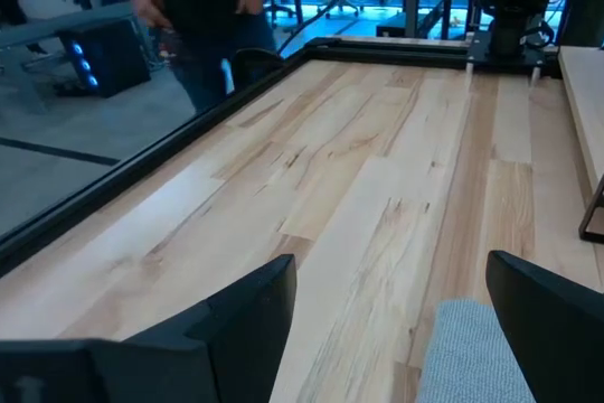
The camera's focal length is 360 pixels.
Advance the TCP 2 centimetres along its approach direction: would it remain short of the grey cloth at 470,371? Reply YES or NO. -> YES
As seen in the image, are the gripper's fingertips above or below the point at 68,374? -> above
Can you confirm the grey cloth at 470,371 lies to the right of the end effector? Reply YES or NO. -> YES
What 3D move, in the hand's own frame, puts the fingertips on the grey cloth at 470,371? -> right by 5.1 centimetres, down by 9.4 centimetres, forward by 5.5 centimetres
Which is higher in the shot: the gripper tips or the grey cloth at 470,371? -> the gripper tips
